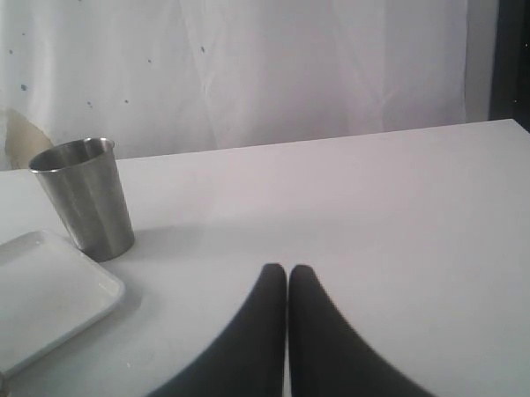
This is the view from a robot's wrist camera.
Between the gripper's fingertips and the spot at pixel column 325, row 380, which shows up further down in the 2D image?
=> the spot at pixel column 325, row 380
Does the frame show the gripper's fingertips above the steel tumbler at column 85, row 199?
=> no
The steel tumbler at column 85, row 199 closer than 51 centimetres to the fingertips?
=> yes
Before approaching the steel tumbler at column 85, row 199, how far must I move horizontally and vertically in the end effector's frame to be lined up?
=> left 20.2 centimetres, then down 9.4 centimetres
